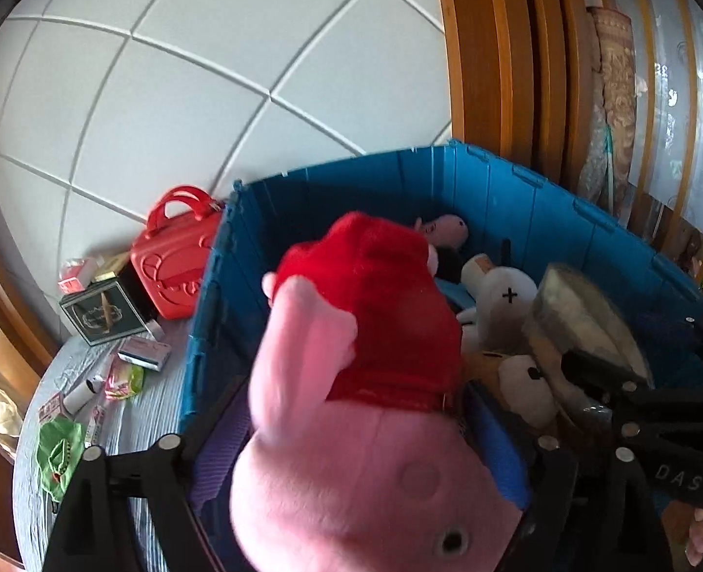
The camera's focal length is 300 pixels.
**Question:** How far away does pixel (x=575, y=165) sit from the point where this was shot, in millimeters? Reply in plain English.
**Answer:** Relative to the camera, pixel (x=575, y=165) sits at a depth of 683 millimeters.

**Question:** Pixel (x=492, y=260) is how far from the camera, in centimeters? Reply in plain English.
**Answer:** From the viewpoint of this photo, pixel (x=492, y=260) is 44.5 centimeters away.

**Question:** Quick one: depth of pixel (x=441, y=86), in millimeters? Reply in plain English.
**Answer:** From the lens, pixel (x=441, y=86) is about 628 millimeters away.

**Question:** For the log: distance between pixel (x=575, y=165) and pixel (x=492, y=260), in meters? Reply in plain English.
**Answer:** The 3D distance between pixel (x=575, y=165) and pixel (x=492, y=260) comes to 0.623 meters.

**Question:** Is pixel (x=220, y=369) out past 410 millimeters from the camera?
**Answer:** no

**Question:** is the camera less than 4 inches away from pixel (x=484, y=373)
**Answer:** no

